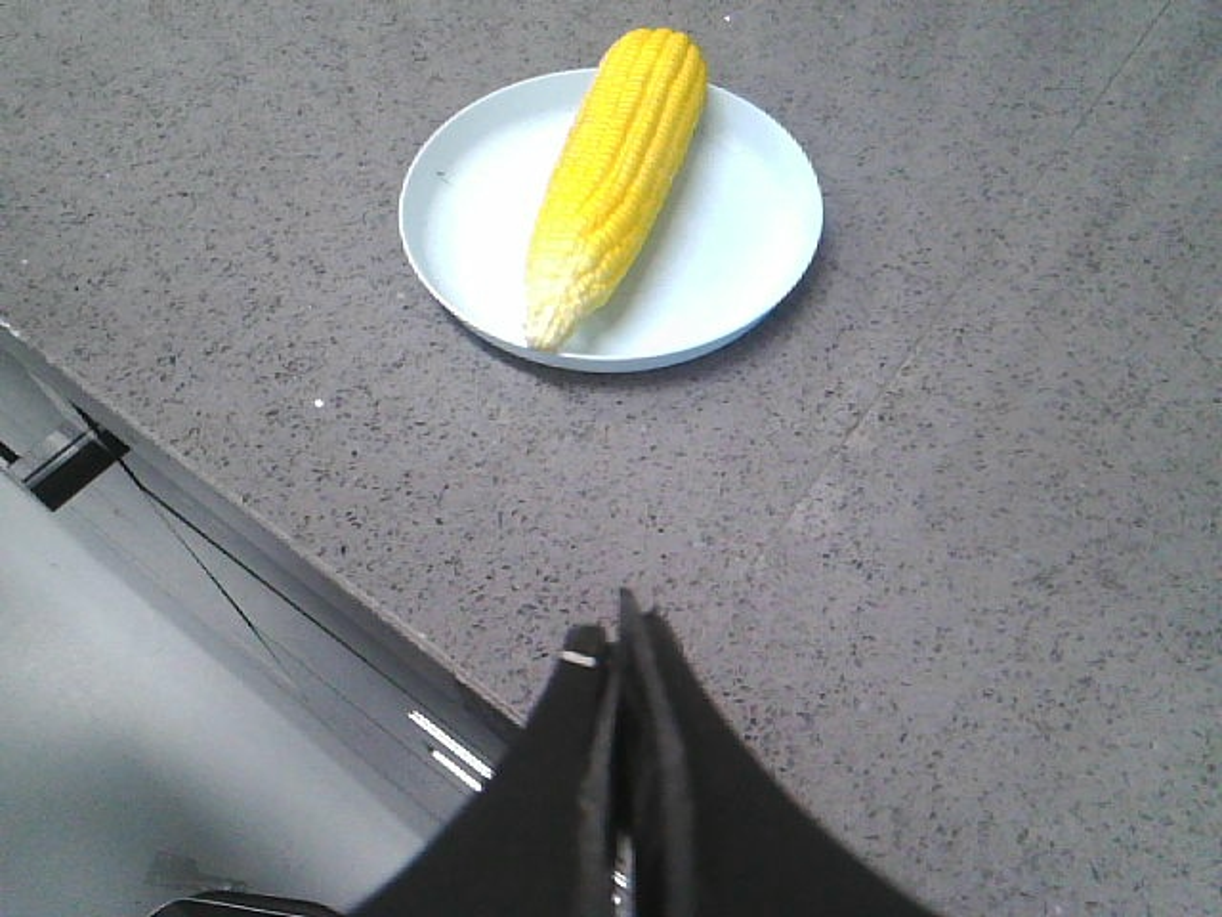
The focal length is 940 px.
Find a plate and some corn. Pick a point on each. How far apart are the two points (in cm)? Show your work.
Plate: pixel (732, 243), depth ≈ 41.9 cm
Corn: pixel (631, 134), depth ≈ 39.1 cm
Gap in the image plane ≈ 6.0 cm
Depth gap = 41.9 - 39.1 = 2.8 cm
Total distance = √(gap in the image plane² + depth gap²) = √(6.0² + 2.8²) = 6.6 cm
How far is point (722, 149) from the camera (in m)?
0.450
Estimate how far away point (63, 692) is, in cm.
103.9
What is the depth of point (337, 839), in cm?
95.4
